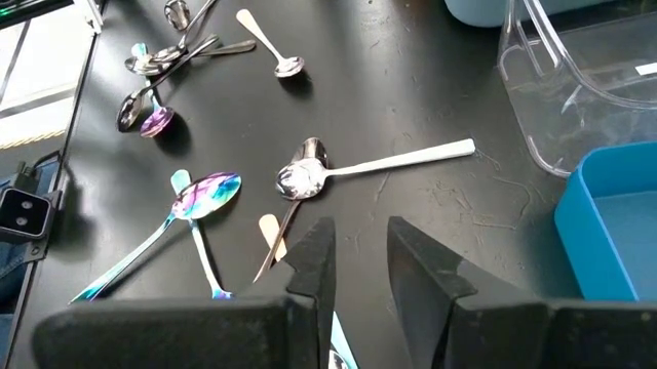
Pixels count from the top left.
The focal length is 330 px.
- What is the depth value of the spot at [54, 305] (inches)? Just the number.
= 12.5
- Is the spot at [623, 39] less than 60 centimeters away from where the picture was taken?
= yep
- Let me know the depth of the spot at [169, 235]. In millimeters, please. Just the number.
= 320
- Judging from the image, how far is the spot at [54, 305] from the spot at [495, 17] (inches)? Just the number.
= 19.8
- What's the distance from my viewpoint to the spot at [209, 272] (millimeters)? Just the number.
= 289
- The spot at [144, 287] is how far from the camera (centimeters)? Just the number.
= 30.2
